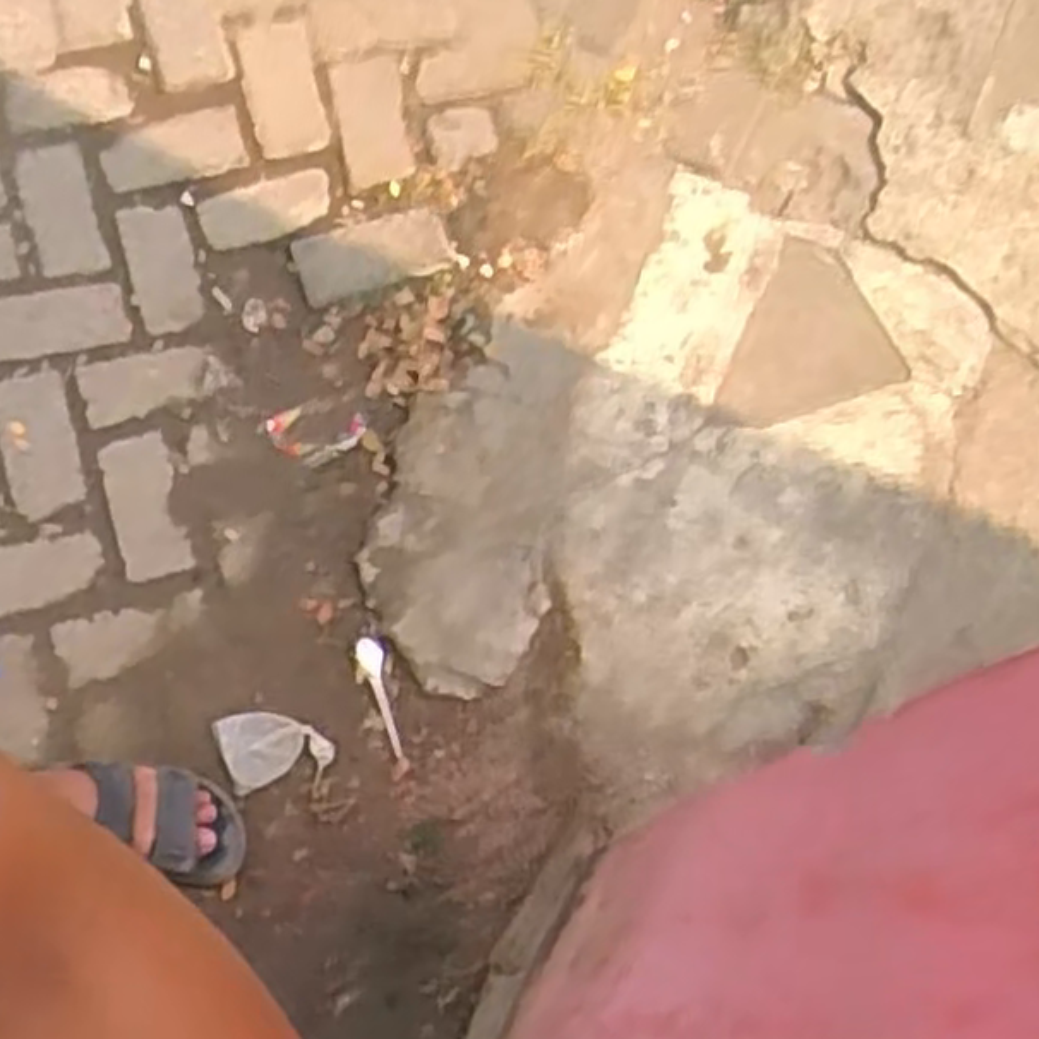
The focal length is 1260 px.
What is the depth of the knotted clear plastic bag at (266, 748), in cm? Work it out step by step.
Edge pixels: (219, 753), (335, 753)
Physical span across the view ~ 13.6 cm
Span in pixels = 335 - 219 = 116 px
Distance from the camera = focal length * physical span / span in pixels = 1260 * 13.6 / 116 = 147.7 cm
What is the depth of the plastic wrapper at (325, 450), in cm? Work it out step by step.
Edge pixels: (262, 426), (365, 436)
Physical span across the view ~ 13.5 cm
Span in pixels = sqrt((365 - 262)**2 + (436 - 426)**2) = 103 px
Distance from the camera = focal length * physical span / span in pixels = 1260 * 13.5 / 103 = 165.1 cm
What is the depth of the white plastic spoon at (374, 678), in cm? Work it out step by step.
Edge pixels: (363, 635), (408, 770)
Physical span across the view ~ 16.9 cm
Span in pixels = sqrt((408 - 363)**2 + (770 - 635)**2) = 142 px
Distance from the camera = focal length * physical span / span in pixels = 1260 * 16.9 / 142 = 150.0 cm
